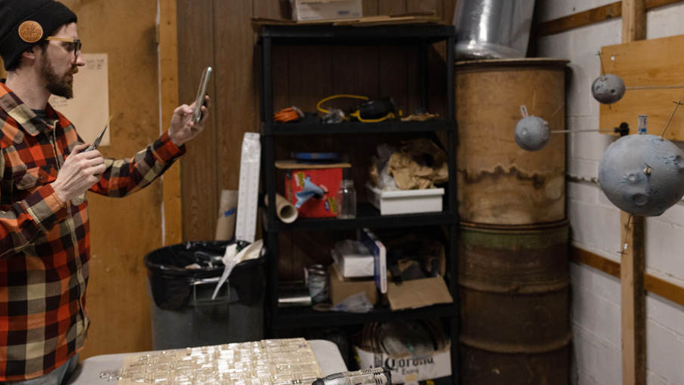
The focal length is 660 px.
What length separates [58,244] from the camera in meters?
1.71

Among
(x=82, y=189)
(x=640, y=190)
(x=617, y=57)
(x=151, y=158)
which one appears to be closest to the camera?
(x=640, y=190)

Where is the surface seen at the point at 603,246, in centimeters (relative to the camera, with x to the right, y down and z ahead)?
(115, 24, 287)

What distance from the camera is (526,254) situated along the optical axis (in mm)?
2941

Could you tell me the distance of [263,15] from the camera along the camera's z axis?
10.6ft

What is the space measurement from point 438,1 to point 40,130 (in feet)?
7.30

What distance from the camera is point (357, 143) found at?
3331 millimetres

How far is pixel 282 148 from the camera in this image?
10.8ft

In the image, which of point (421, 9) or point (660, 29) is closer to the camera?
point (660, 29)

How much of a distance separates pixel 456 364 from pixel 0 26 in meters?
2.31

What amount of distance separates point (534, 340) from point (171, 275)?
1.62 metres

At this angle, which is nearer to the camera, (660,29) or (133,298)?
(660,29)

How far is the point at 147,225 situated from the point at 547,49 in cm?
218

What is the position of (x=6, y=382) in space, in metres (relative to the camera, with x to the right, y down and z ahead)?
(-0.84, 0.47, 1.66)

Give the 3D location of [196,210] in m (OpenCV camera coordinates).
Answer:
(-0.72, 0.09, 3.26)

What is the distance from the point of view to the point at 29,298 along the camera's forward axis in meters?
1.67

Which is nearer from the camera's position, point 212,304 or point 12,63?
point 12,63

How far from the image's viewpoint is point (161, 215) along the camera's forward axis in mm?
3230

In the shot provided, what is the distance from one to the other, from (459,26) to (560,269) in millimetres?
1221

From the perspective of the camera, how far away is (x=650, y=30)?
8.17 feet

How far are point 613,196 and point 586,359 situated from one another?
6.56 ft

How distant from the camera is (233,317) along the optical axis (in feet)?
8.90

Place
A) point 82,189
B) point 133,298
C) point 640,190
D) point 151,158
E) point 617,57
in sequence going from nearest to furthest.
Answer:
point 640,190
point 82,189
point 151,158
point 617,57
point 133,298
